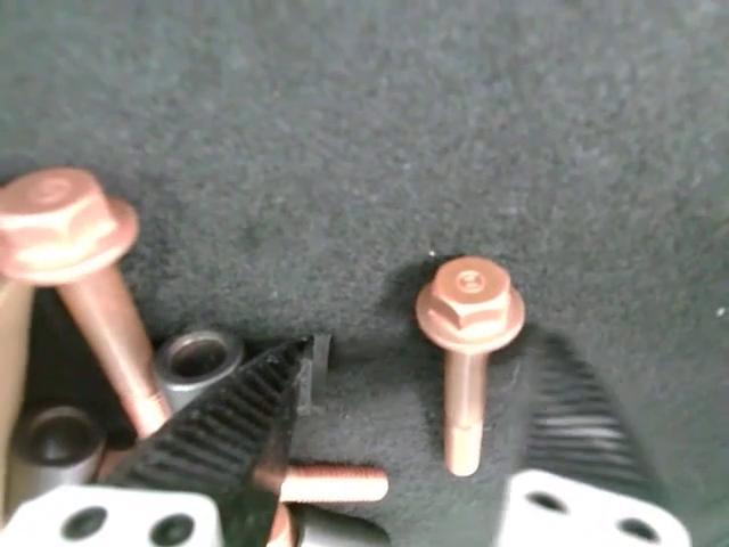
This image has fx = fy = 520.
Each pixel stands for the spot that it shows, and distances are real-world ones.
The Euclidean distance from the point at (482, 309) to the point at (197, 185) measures 6 cm.
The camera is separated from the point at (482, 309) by 11 cm.
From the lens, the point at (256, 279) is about 12 cm away.
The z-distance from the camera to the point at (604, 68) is 9 cm.
